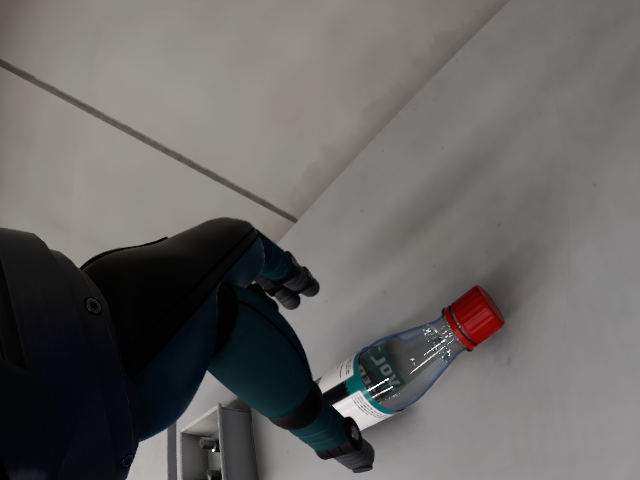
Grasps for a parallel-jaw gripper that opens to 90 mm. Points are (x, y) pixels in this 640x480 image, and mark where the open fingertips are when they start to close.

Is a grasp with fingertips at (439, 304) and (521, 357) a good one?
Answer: Yes

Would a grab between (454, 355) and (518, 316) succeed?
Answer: Yes

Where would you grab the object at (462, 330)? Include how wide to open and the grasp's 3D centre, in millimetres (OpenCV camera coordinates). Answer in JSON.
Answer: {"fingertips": [[446, 347], [512, 299]], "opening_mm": 59, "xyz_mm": [110, 59, 196]}

